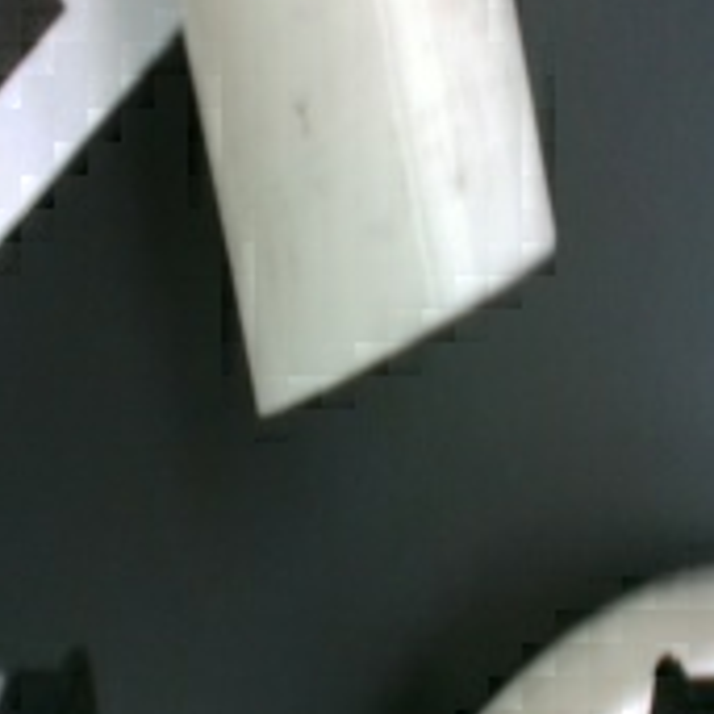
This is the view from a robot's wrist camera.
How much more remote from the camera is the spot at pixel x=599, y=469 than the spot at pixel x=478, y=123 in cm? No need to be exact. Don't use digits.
six centimetres
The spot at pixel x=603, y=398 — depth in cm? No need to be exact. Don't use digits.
thirteen centimetres
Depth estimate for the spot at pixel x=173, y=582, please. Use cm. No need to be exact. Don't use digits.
twelve centimetres
